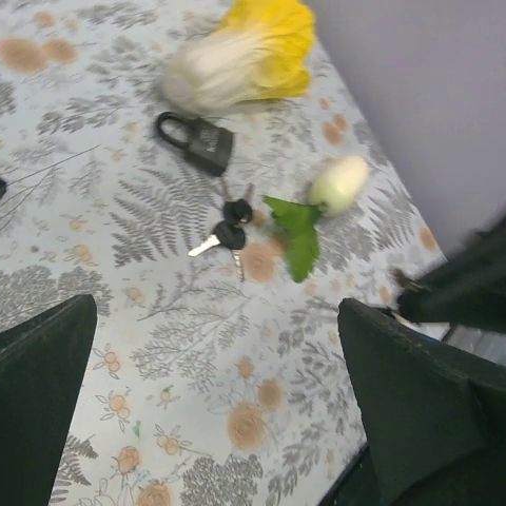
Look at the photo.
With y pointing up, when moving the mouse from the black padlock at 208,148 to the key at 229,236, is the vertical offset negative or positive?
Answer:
negative
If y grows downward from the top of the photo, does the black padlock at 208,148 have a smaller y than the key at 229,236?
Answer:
yes
